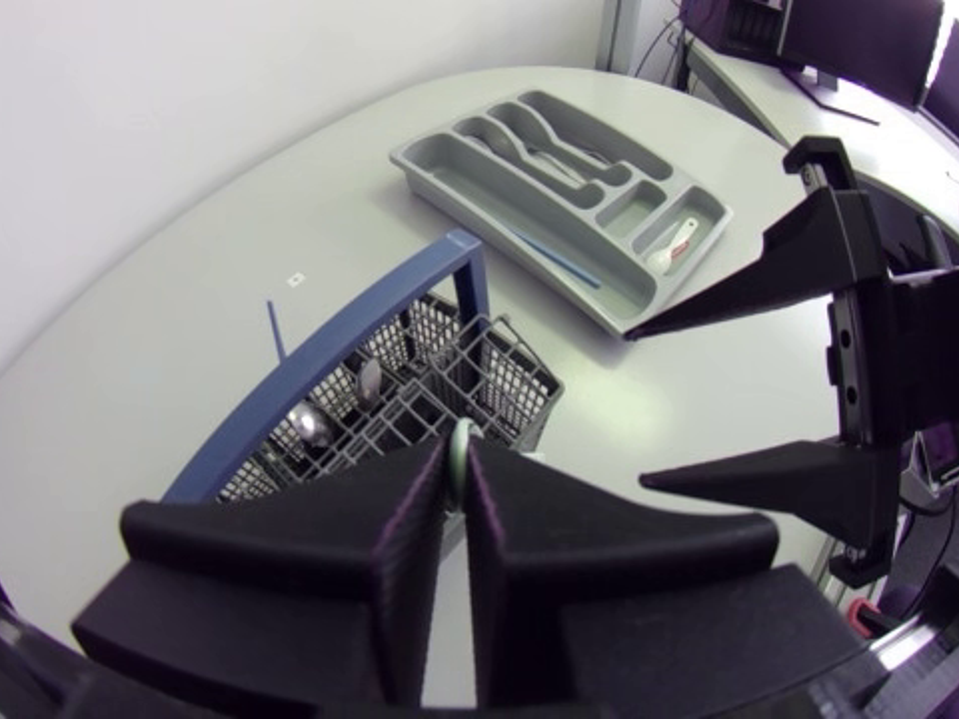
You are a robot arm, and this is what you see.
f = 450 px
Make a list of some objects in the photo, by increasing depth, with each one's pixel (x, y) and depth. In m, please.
1. metal spoon: [308, 422], 0.243 m
2. metal spoon: [368, 386], 0.260 m
3. dishwasher cutlery basket: [444, 362], 0.284 m
4. gray cutlery tray: [552, 186], 0.550 m
5. metal spoon: [498, 142], 0.576 m

